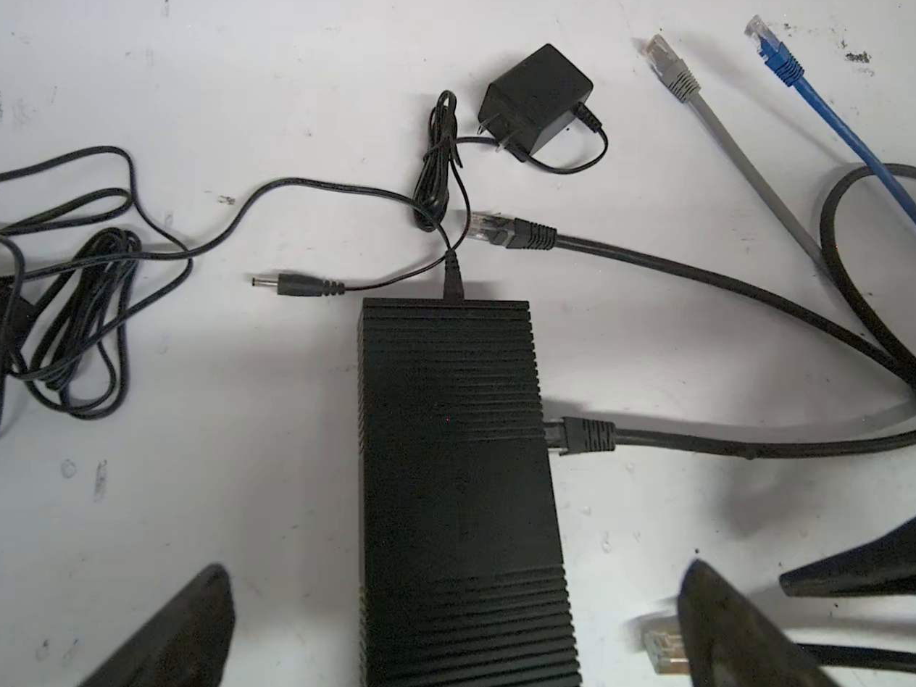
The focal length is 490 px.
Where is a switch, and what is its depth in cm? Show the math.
Pixel: (460, 483)
Endpoints: (360, 524), (558, 523)
Size in pixels = √((558 - 360)² + (524 - 523)²) = 198 px
Actual size ≈ 6.6 cm
Depth = focal length × actual size / size in pixels = 490 × 6.6 / 198 = 16.3 cm
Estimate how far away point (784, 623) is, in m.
0.197
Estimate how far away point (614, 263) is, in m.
0.246
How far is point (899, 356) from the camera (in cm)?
25.7
